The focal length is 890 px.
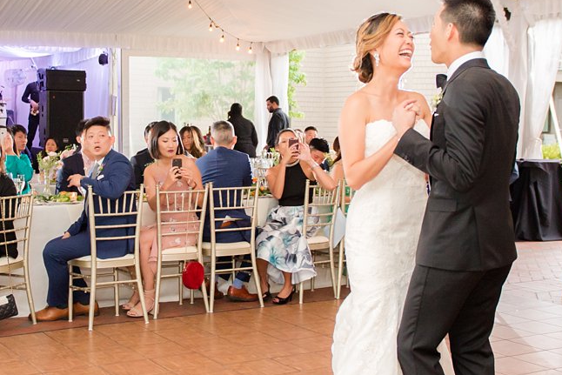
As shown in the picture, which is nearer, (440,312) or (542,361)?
(440,312)

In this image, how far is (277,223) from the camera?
22.2ft

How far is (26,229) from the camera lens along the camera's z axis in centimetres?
587

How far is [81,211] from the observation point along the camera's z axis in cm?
620

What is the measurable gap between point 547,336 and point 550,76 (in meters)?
5.13

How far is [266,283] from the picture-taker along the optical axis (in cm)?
692

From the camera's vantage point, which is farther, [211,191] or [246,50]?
[246,50]

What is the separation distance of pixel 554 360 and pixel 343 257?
236cm

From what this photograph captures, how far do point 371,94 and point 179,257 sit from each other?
3.14 meters

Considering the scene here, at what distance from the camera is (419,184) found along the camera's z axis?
331 centimetres

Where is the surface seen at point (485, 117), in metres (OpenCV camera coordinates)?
(0.66, -0.23, 2.93)

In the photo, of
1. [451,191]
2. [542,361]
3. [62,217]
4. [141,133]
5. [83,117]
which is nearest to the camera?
[451,191]

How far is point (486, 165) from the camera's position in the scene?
2.95 m

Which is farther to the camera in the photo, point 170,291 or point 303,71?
point 303,71

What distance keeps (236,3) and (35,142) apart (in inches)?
175

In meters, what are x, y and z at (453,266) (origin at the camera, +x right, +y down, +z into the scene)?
(0.55, 0.25, 2.97)

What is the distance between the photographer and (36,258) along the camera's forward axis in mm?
6145

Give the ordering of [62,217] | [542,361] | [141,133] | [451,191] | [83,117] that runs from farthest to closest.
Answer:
[141,133] > [83,117] > [62,217] > [542,361] > [451,191]

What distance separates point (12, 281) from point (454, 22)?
13.6 feet

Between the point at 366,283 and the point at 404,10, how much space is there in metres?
8.75

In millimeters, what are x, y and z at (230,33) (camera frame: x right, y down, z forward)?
(-863, -2648, 15188)

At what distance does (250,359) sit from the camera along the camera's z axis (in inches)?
201

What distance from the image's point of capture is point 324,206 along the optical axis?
22.6 ft
